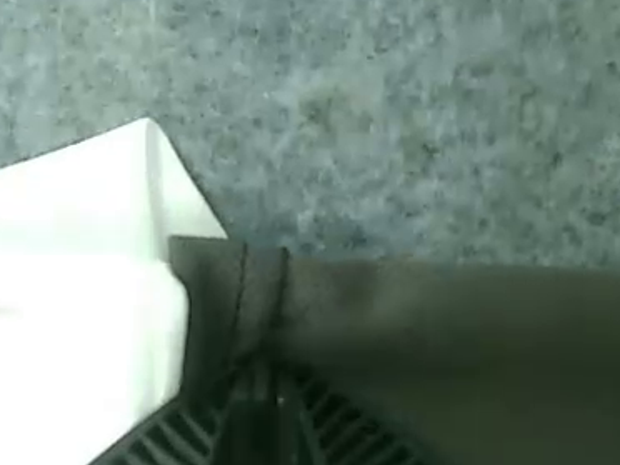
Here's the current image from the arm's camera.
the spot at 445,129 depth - 13 cm.
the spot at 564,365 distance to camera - 12 cm.
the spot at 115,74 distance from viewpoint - 13 cm.
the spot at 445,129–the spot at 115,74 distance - 6 cm.
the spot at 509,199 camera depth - 13 cm.
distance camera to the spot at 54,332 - 12 cm.
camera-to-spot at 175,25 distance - 14 cm.
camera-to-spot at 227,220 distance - 13 cm.
